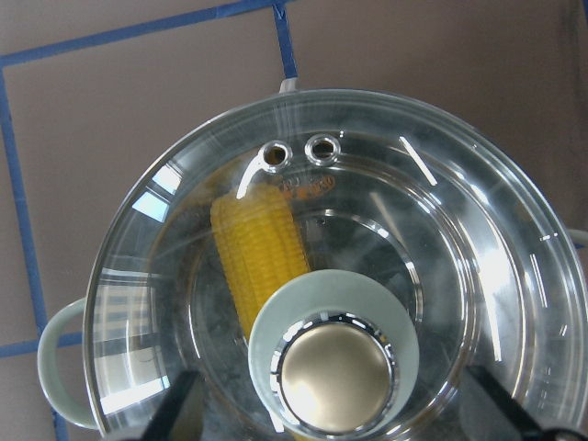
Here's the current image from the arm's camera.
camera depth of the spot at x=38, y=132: 35.1 centimeters.
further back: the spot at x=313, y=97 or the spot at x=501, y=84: The spot at x=501, y=84.
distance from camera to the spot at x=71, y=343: 34.8 centimeters.
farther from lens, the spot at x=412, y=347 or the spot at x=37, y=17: The spot at x=37, y=17.
